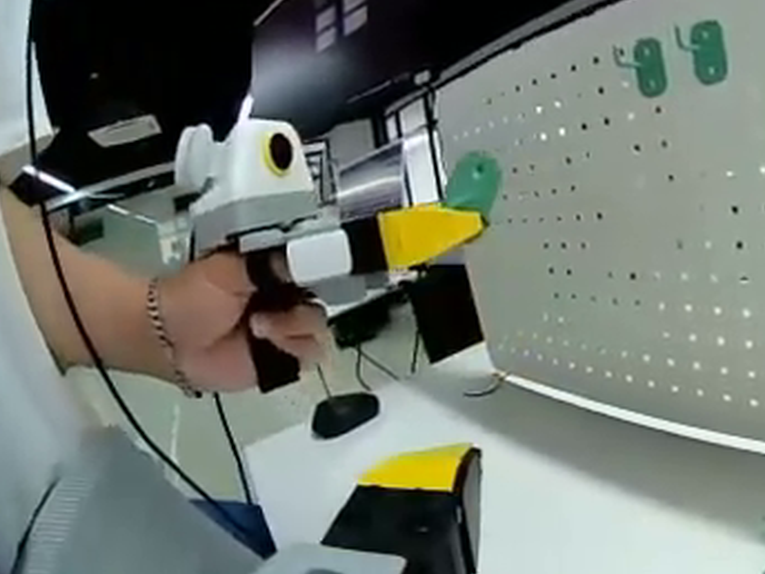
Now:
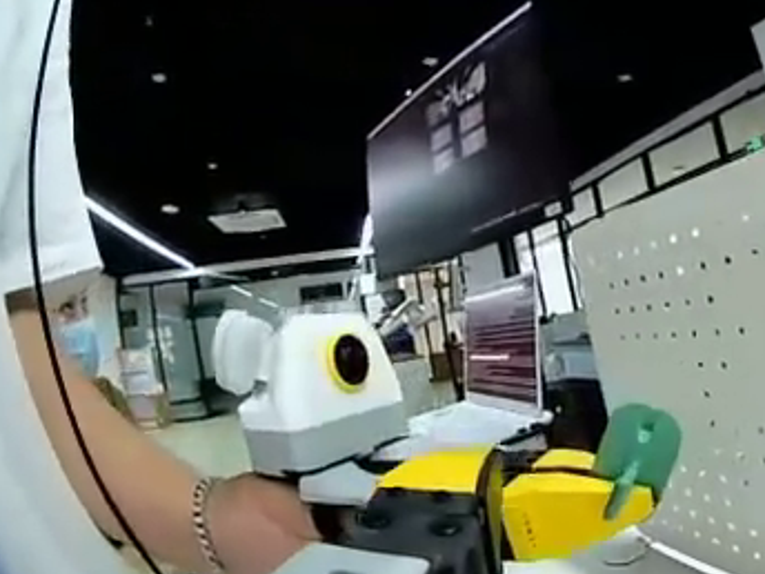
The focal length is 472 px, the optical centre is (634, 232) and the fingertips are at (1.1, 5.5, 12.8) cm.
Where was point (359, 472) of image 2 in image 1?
[281, 234]
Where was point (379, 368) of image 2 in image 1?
[292, 162]
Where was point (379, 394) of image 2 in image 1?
[298, 181]
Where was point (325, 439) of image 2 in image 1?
[261, 208]
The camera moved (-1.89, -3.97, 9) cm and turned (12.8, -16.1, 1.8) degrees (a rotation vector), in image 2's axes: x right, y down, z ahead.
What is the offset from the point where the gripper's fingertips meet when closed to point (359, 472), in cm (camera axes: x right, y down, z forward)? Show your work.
Same point in image 1: (281, 234)
Lens distortion: too large to triangulate
Depth ≈ 14.9 cm
Right of the camera ≈ -11.2 cm
Down from the camera ≈ 9.8 cm
From the fingertips = (right, down, depth) - fingertips = (-11.2, 9.8, 14.9) - (1.1, 5.5, 12.8) = (-12.3, 4.3, 2.1) cm
Is that point where the fingertips would close? no
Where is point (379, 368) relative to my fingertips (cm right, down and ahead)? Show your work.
Same point in image 1: (292, 162)
Lens distortion: too large to triangulate
Depth ≈ 18.4 cm
Right of the camera ≈ -11.5 cm
Down from the camera ≈ 6.1 cm
From the fingertips = (right, down, depth) - fingertips = (-11.5, 6.1, 18.4) - (1.1, 5.5, 12.8) = (-12.6, 0.6, 5.6) cm
Is that point where the fingertips would close? no
